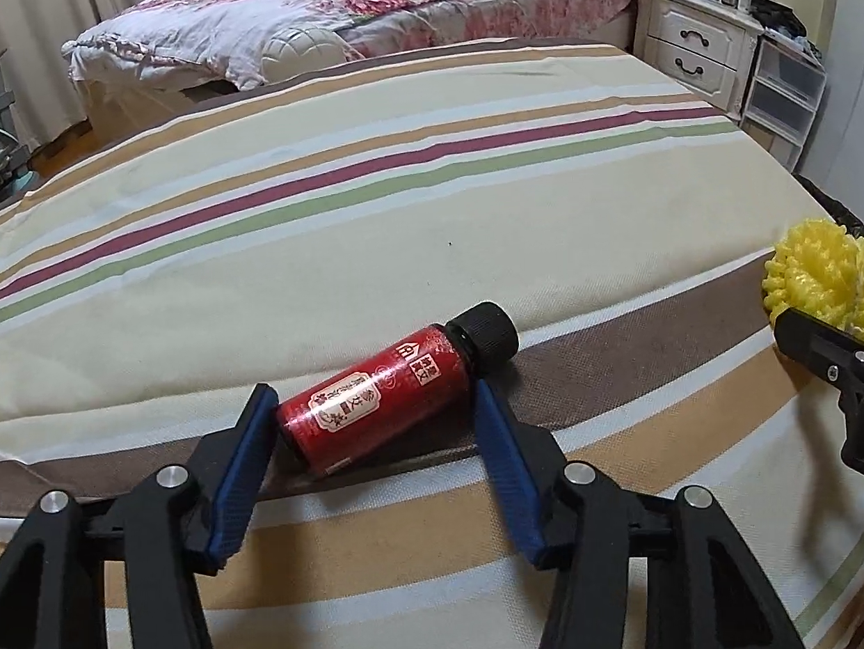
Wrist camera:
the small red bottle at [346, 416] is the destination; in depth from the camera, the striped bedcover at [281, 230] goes closer
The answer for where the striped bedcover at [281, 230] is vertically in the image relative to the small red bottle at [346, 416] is up.
